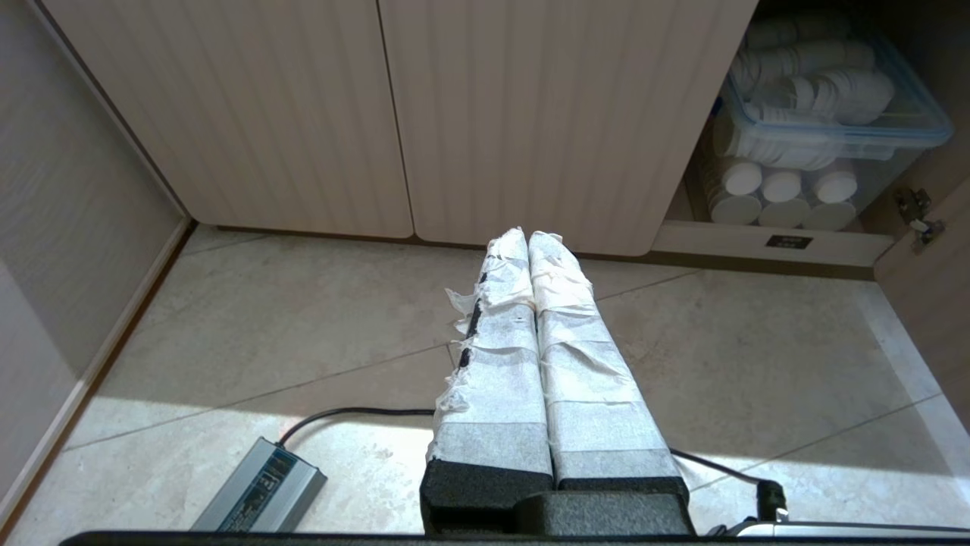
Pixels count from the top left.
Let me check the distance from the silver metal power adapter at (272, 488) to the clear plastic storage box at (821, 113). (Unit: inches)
Taking depth into account, the silver metal power adapter at (272, 488) and the clear plastic storage box at (821, 113) are 39.0 inches apart.
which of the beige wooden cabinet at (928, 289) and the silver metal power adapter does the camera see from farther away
Of the beige wooden cabinet at (928, 289) and the silver metal power adapter, the one with the larger depth is the beige wooden cabinet.
